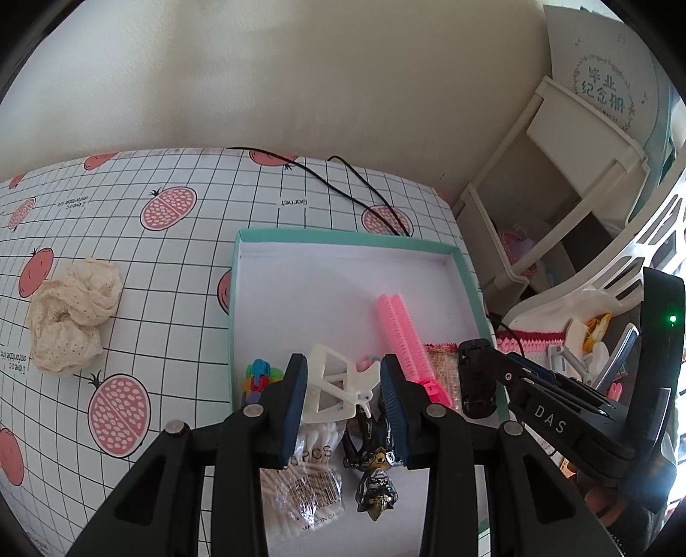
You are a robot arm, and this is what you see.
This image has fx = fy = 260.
### Give a pixel on the dark figurine, and its distance along the optical axis in centimeters.
(375, 480), 13.9cm

### More than 50cm between the camera and the pink hair roller?
No

### Is the surface at (323, 188) further back in the scene than the teal-rimmed white tray located at (234, 308)?
Yes

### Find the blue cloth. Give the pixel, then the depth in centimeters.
No blue cloth visible

